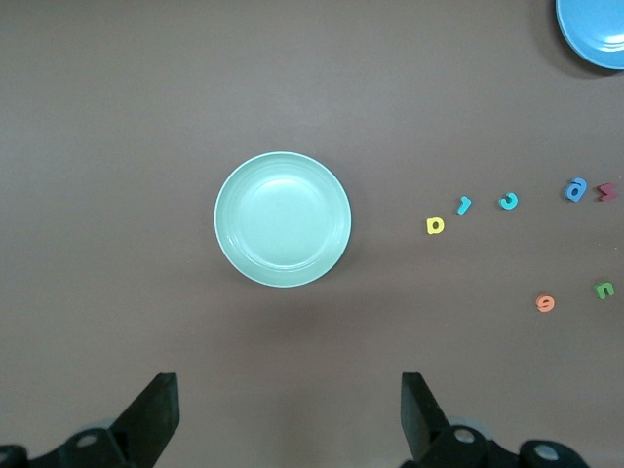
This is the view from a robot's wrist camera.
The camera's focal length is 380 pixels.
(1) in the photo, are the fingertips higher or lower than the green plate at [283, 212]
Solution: lower
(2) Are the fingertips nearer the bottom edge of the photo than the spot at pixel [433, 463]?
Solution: no
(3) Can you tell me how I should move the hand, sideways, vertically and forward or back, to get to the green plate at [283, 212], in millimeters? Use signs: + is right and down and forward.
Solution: -38, -66, 406
